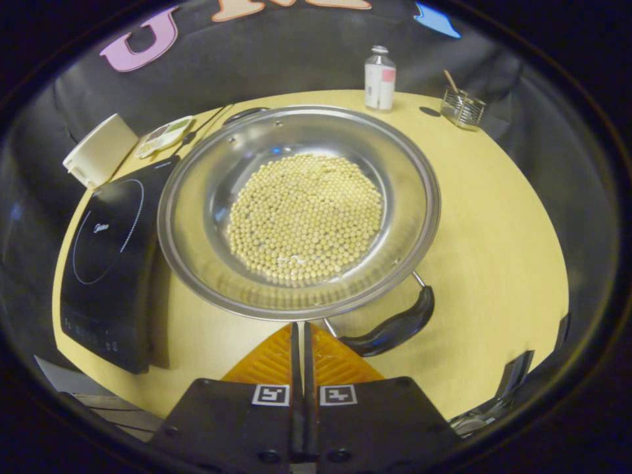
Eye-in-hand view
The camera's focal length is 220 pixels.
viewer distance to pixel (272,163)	9.9 in.
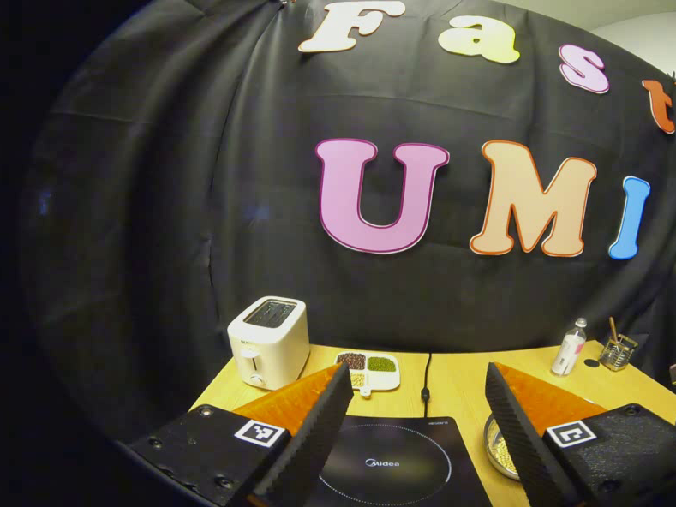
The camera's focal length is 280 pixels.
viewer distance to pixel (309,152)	25.2 in.
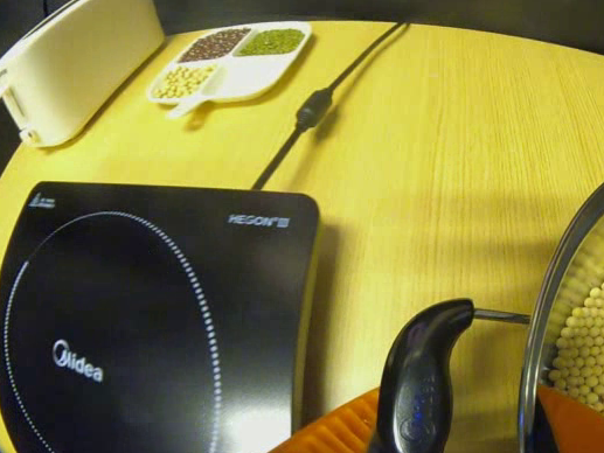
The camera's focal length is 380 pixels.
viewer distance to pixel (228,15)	17.7 in.
